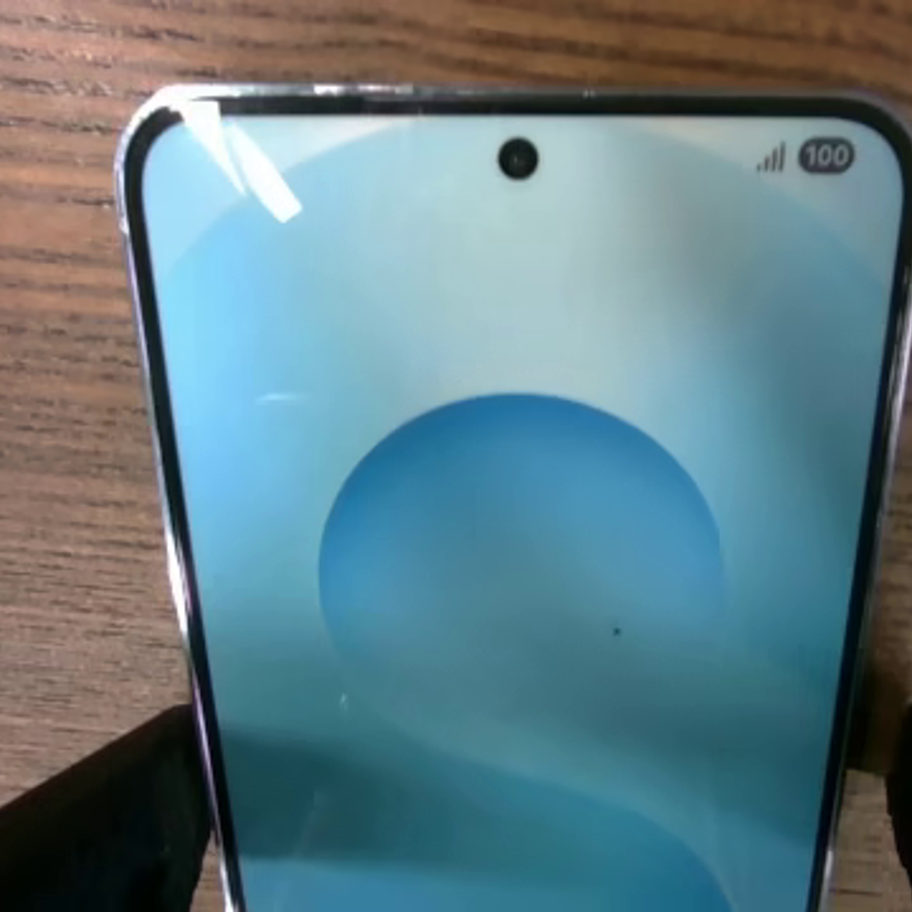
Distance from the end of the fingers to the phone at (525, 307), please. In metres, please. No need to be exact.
About 0.05 m.
